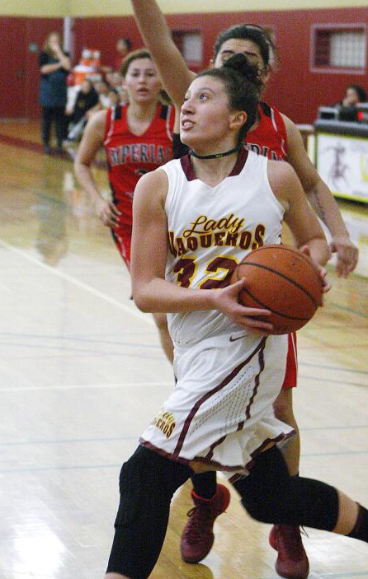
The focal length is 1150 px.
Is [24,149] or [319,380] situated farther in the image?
[24,149]

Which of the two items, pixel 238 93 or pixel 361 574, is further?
pixel 361 574

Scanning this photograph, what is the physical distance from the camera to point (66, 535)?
381cm

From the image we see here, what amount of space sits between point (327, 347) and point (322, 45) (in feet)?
39.9

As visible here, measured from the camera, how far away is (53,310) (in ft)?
24.5

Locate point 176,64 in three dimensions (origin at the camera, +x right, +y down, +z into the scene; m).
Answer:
(-0.03, -0.75, 3.84)

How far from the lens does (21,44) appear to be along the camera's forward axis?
25876mm

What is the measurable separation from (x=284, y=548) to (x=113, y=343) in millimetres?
3239

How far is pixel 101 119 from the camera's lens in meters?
5.32

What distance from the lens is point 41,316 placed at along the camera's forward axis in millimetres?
7295

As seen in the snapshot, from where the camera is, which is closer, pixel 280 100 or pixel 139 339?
pixel 139 339

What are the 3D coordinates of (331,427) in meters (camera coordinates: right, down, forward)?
(0.66, 0.61, 5.11)

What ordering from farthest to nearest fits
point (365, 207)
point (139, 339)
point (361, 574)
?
point (365, 207)
point (139, 339)
point (361, 574)

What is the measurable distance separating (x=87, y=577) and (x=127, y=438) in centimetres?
144

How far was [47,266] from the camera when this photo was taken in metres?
9.09

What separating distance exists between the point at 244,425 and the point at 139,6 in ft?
4.75

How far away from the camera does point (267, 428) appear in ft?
9.89

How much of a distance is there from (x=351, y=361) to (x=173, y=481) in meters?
3.60

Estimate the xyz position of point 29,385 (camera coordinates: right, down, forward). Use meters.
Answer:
(-0.77, 0.48, 5.72)

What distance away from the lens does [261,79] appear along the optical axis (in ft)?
11.8

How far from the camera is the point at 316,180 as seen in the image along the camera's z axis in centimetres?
384

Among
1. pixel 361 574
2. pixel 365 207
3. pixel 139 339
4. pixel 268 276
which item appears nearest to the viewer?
pixel 268 276

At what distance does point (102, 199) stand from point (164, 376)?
1122 millimetres
